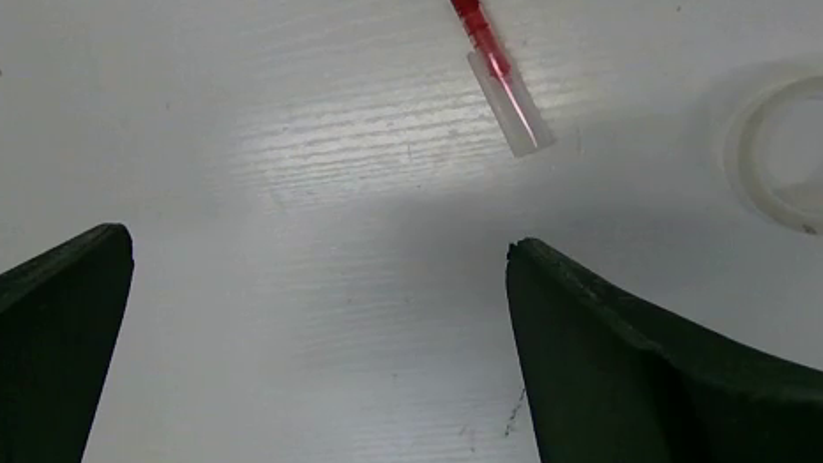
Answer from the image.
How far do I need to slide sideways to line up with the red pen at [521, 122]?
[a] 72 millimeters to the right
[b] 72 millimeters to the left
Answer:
[a] 72 millimeters to the right
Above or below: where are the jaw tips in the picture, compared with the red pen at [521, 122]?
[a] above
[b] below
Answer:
[b] below
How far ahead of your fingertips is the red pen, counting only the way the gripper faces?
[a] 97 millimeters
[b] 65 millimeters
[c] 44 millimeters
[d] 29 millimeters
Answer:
[a] 97 millimeters
